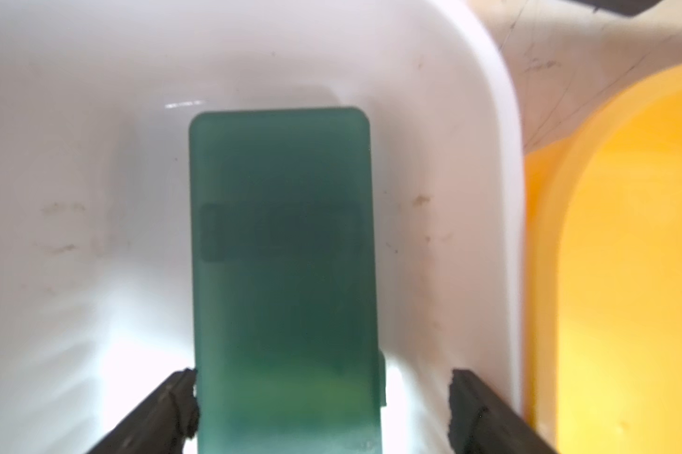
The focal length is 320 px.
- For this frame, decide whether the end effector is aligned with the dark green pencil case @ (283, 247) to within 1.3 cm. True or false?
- False.
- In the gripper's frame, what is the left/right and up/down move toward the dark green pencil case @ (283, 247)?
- 1 cm left, 3 cm up.
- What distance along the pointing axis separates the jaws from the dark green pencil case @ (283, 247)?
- Approx. 3 cm.
